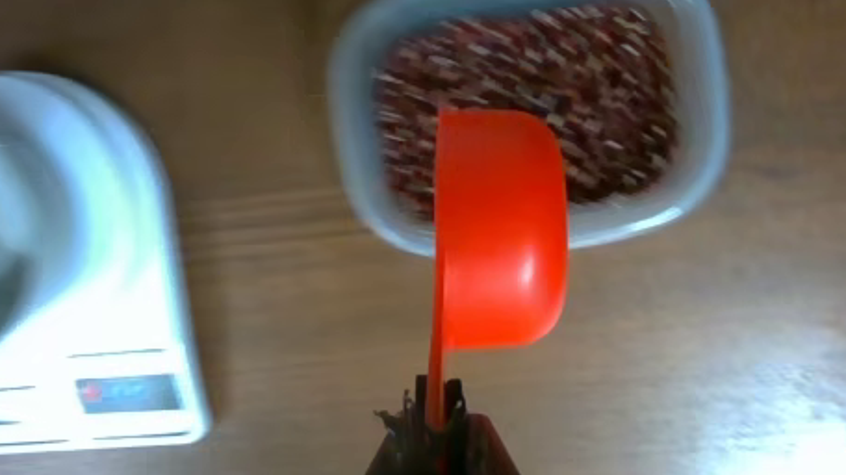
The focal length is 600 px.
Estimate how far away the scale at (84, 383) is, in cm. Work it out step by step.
Real span ≈ 22.0 cm
Opposite edges: (45, 75), (79, 448)
Apparent span = √((79 - 45)² + (448 - 75)²) = 375 px
Depth = focal length · real span / apparent span = 600 · 22.0 / 375 = 35.2 cm
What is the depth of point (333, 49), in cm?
33.3
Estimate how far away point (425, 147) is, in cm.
27.9
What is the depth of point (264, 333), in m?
0.356
